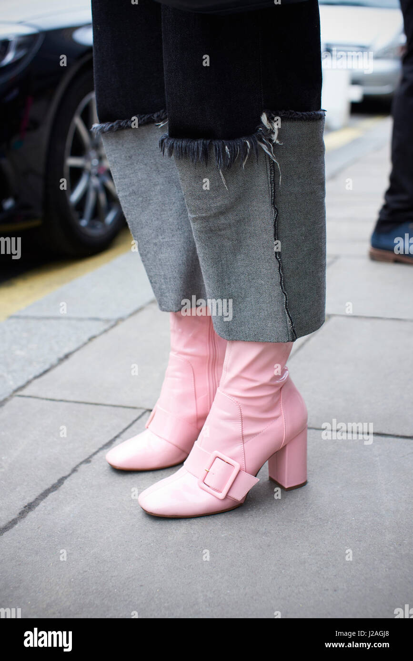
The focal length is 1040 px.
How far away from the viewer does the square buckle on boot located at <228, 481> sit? 1.229 meters.
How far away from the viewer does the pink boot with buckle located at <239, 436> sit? 1.233 meters.
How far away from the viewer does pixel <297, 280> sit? 1.188 meters.
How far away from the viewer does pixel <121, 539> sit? 1.211 meters.
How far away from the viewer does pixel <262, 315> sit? 1.185 meters.
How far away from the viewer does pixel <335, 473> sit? 1.326 meters.
